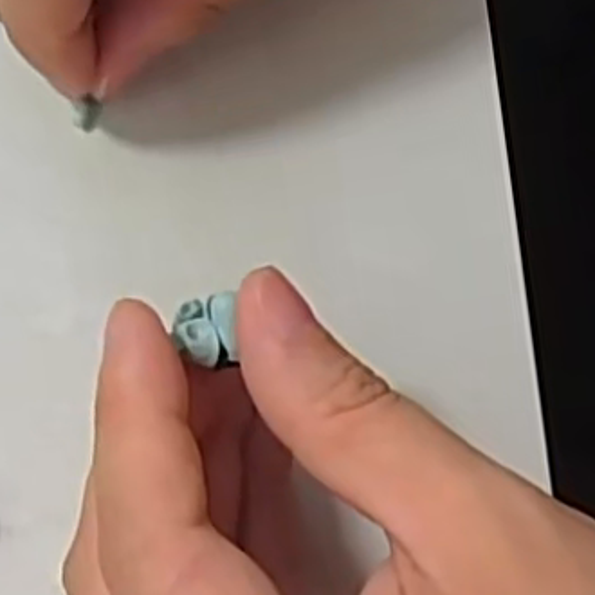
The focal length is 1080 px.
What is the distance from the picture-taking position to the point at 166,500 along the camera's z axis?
0.137m

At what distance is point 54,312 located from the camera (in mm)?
201

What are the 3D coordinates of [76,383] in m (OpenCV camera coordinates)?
(-0.041, 0.016, 0.197)

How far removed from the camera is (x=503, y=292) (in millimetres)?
211

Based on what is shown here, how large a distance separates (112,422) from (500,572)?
0.055 metres

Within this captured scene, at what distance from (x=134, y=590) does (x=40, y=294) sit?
0.082 metres

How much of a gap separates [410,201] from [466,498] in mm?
81

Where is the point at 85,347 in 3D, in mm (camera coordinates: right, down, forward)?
(-40, 9, 200)

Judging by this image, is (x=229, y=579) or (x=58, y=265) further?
(x=58, y=265)

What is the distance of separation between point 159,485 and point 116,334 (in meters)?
0.027

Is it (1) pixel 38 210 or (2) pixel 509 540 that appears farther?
(1) pixel 38 210

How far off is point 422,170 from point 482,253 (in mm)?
20

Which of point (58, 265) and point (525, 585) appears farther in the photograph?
point (58, 265)

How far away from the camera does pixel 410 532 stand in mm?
147

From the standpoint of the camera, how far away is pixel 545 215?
31.1cm

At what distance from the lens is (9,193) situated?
0.674ft

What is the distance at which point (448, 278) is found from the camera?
21.2cm

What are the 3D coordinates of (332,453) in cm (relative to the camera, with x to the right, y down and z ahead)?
(0.5, 2.2, 15.1)

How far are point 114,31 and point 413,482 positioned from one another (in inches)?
3.90

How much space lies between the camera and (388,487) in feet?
0.491

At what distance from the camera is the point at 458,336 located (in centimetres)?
20.8
